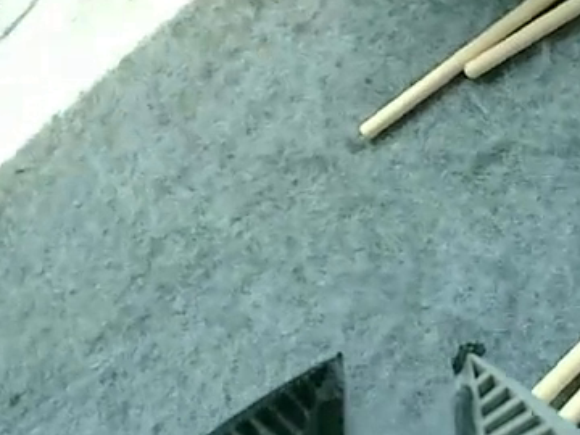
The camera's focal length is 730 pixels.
How far back from the lens is the point at (318, 87)? A rough figure will do. Reply in plain English.
The distance from the camera to the point at (318, 87) is 26 centimeters.
Camera distance of the point at (331, 382)? A rough figure will do. Reply in plain English.
The z-distance from the camera to the point at (331, 382) is 13 centimeters.
Which is further off, the point at (7, 372) or the point at (532, 50)? Reply in plain English.
Of the point at (7, 372) and the point at (532, 50), the more distant from the viewpoint is the point at (7, 372).
The point at (132, 194) vs the point at (47, 26): is the first one farther from the camera?
No.
does the point at (485, 292) exceed 40 centimeters in distance from the camera
No.
Find the distance between the point at (7, 372) and the point at (485, 292). A rough figure will do. Reply in plain English.
The vector from the point at (7, 372) to the point at (485, 292) has a length of 19 centimeters.
Using depth, how far is the point at (532, 50) from the point at (318, 87)? A rough figure will do. Reply in plain English.
Measured point to point, the point at (532, 50) and the point at (318, 87) are 7 centimeters apart.
